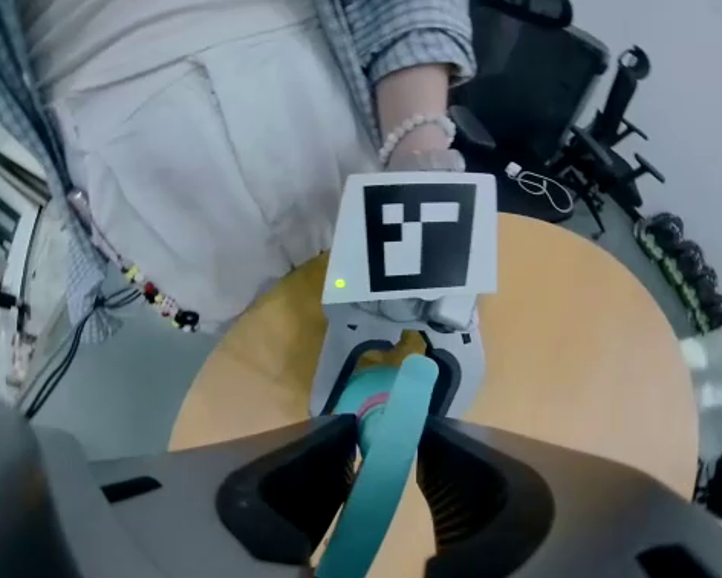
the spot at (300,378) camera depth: 10 inches
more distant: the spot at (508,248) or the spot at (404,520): the spot at (508,248)
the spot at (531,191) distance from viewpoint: 31 inches
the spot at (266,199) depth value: 8 inches
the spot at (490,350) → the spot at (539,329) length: 3 inches
